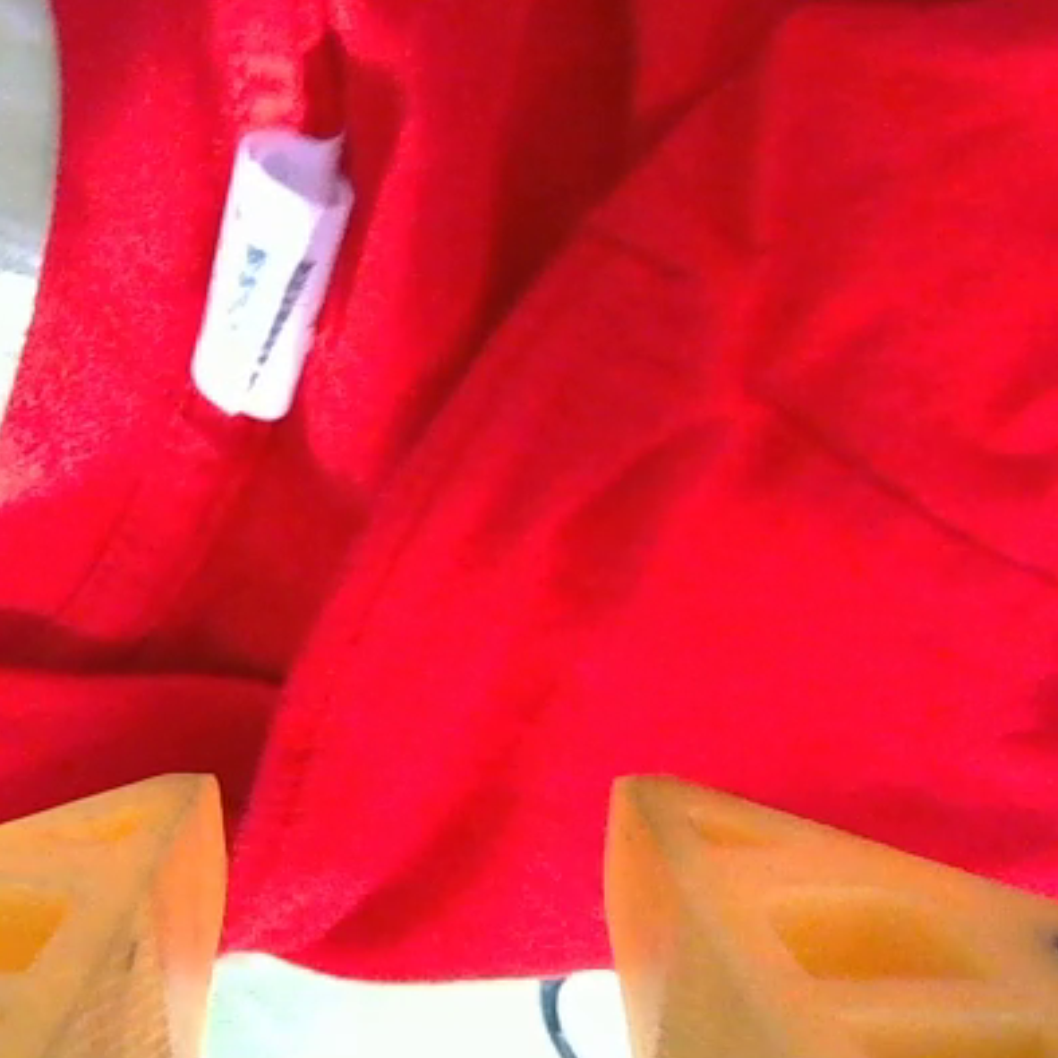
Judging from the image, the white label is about 3.3 centimetres long.
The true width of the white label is 1.2 centimetres.
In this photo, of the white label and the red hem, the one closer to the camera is the white label.
